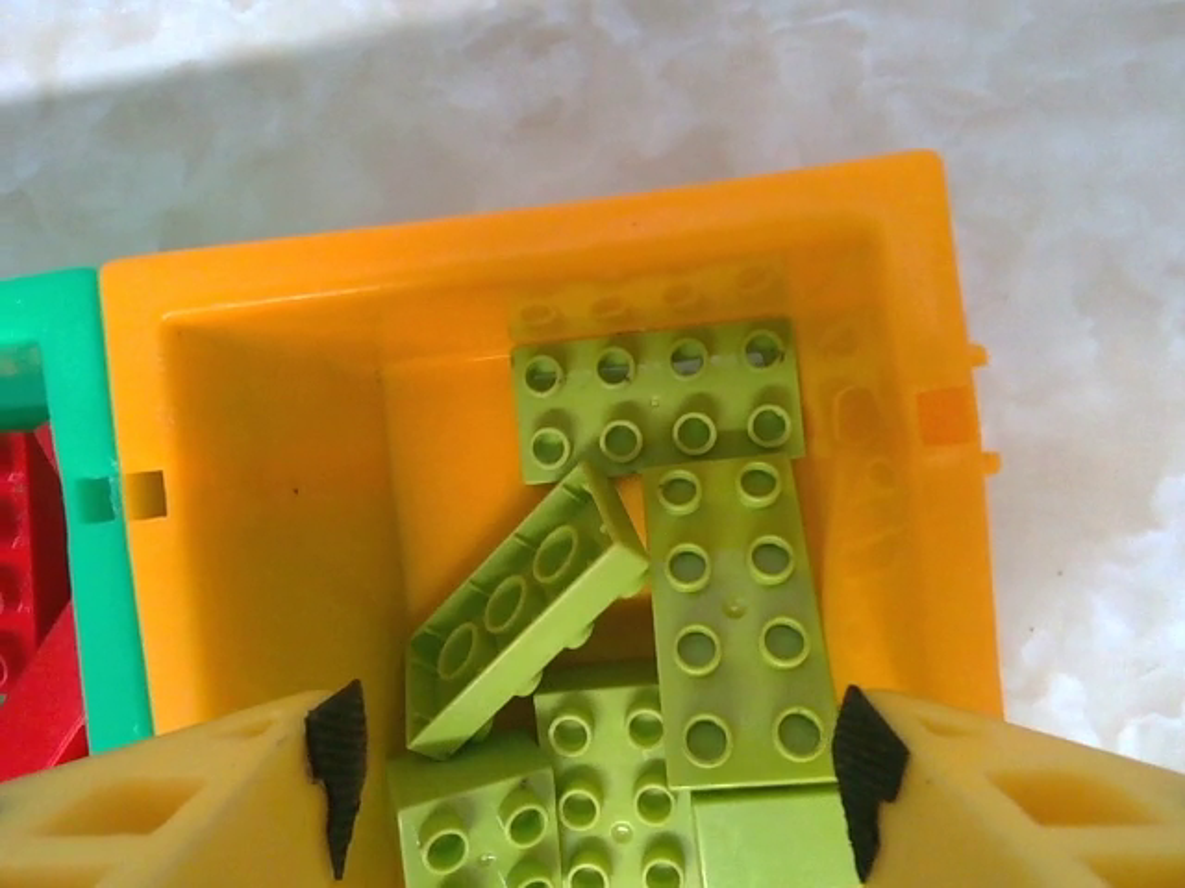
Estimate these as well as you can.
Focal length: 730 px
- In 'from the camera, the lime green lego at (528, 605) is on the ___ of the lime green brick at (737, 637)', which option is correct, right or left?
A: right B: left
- B: left
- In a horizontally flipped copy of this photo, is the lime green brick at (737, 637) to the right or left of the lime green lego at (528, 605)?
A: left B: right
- A: left
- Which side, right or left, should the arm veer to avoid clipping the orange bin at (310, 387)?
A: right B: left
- A: right
